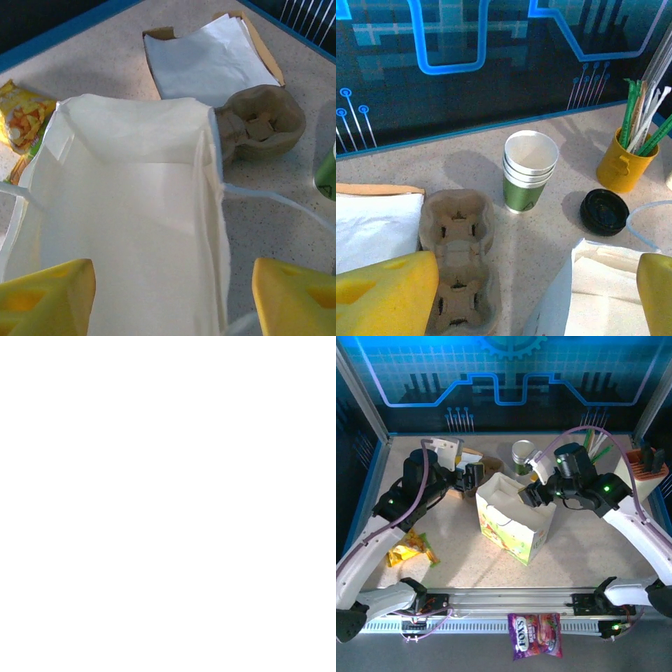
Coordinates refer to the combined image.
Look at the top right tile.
left or right of the gripper, the pulp cup carrier seen at 458,259?
Answer: left
How far away from the viewer does the takeout coffee cups seen at 530,171 sit, in cm?
Answer: 41.0
Quick check: fingertips to the pulp cup carrier seen at 458,259, along the approach axis, how far, in cm?
Answer: 19.7
quick check: the takeout coffee cups seen at 530,171 left or right of the tool tip
Answer: left
